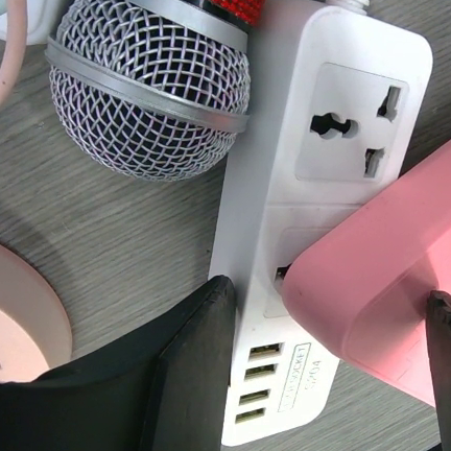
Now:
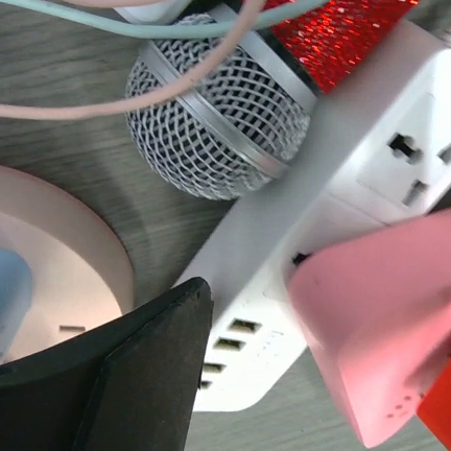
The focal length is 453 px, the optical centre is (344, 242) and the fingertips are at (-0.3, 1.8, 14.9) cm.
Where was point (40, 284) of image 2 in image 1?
out of view
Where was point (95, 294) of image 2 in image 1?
[11, 337]
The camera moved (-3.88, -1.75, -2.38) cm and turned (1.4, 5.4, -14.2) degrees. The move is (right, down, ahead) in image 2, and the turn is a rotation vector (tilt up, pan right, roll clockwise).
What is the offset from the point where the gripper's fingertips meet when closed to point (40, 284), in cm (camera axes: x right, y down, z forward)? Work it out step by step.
Match in image 1: out of view, so can't triangulate
Depth by eye ~ 14.1 cm
Right of the camera = (x - centre x) * depth / focal length = (40 - 344) * 14.1 / 453 = -9.5 cm
Down from the camera = (y - centre y) * depth / focal length = (284 - 242) * 14.1 / 453 = 1.3 cm
Offset = (right, down, depth) - fingertips = (-9.5, 1.3, 14.1) - (-0.3, 1.8, 14.9) = (-9.2, -0.5, -0.8) cm
Would the fingertips close on that exact spot? no
